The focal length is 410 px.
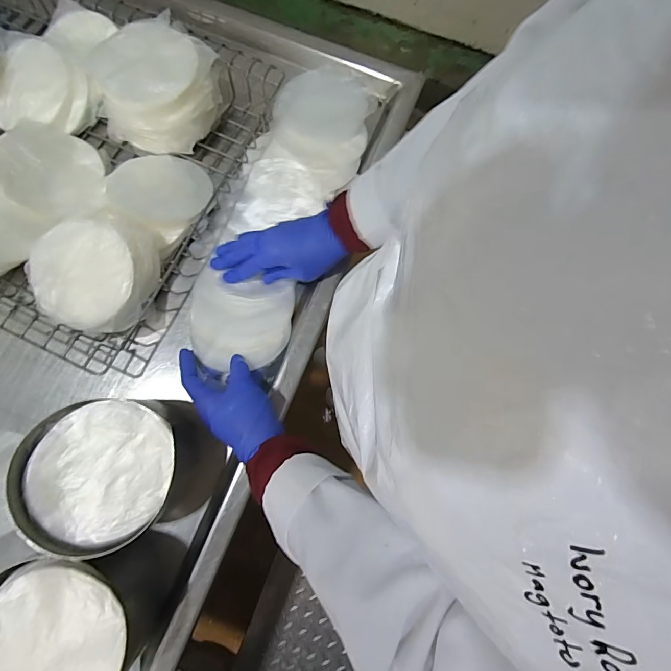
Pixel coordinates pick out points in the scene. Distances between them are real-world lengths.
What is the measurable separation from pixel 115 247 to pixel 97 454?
0.224 metres

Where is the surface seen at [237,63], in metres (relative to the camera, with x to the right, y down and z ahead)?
(-0.133, -0.370, 0.550)

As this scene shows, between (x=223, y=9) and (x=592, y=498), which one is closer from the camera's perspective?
(x=592, y=498)

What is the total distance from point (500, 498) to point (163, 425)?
13.76 inches

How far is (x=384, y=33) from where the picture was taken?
4.472 feet

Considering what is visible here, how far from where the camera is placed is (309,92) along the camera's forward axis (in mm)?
579

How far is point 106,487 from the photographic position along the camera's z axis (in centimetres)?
37.7

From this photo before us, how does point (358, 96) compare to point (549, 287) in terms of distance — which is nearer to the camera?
point (549, 287)

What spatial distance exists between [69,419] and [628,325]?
44.0 centimetres

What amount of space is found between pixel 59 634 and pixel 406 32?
66.87 inches

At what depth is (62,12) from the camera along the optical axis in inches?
21.67

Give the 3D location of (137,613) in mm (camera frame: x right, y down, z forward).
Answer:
(-207, 289, 423)

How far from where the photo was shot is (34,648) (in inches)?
13.44

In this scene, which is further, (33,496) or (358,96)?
(358,96)

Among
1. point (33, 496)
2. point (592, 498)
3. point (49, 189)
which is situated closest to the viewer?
point (592, 498)

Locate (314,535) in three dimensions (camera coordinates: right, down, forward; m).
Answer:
(-0.017, 0.161, 0.327)

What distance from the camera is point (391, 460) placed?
0.601ft

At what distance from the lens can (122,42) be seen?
511 millimetres

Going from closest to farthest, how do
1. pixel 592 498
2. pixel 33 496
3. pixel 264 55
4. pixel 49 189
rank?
pixel 592 498 < pixel 33 496 < pixel 49 189 < pixel 264 55

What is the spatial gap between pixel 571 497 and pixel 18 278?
2.032ft

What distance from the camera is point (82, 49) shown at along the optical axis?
20.96 inches

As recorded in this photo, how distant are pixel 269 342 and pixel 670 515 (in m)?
0.423

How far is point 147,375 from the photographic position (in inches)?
19.67
